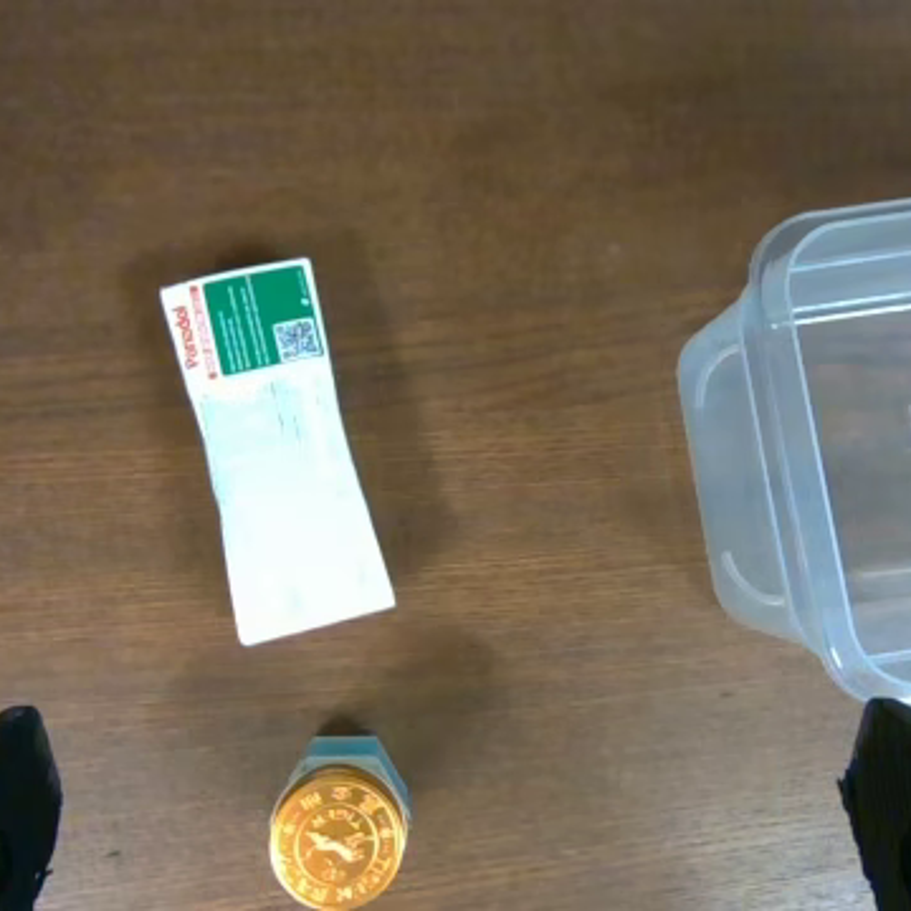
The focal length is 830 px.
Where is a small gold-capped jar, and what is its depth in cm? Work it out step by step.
Location: (337, 846)
Edge pixels: (272, 822), (408, 822)
Size in pixels = 408 - 272 = 136 px
Actual size ≈ 3.9 cm
Depth = focal length · actual size / size in pixels = 830 · 3.9 / 136 = 23.8 cm
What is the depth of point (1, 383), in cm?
29.0
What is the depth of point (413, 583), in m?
0.30
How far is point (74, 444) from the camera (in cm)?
29.0
